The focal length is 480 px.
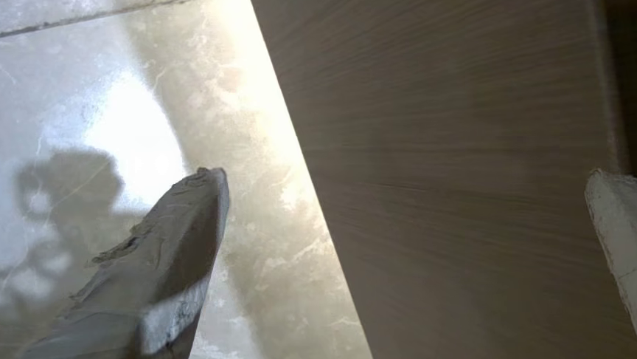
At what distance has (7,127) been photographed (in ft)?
1.585

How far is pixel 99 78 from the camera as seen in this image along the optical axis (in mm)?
510

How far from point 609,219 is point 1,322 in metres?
0.551

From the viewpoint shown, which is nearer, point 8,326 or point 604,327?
point 604,327

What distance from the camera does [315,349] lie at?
0.604 metres

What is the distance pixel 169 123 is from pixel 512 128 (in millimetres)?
439

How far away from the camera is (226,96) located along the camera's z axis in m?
0.556

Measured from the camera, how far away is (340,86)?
0.254 meters

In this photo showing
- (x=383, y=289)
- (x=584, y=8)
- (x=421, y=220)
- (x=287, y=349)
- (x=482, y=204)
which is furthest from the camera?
(x=287, y=349)

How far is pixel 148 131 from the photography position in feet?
1.732

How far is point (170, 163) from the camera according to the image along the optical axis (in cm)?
53.7

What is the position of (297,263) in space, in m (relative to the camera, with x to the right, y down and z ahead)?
(-0.026, 0.106, 0.593)

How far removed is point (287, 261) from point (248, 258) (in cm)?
4.9

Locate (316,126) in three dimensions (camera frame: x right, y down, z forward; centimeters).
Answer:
(-0.1, -3.3, 30.1)

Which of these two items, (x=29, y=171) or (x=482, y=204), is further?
(x=29, y=171)

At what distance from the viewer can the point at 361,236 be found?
0.311 meters

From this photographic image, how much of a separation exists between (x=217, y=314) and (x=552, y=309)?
46.2 cm

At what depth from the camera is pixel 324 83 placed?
271 millimetres

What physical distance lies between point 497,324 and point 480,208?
5.4 centimetres

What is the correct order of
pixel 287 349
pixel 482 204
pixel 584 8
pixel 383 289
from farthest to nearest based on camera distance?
pixel 287 349, pixel 383 289, pixel 482 204, pixel 584 8

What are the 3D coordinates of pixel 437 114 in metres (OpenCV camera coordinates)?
(0.049, -0.027, 0.193)

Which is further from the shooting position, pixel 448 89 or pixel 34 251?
pixel 34 251

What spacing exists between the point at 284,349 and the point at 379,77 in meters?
0.458
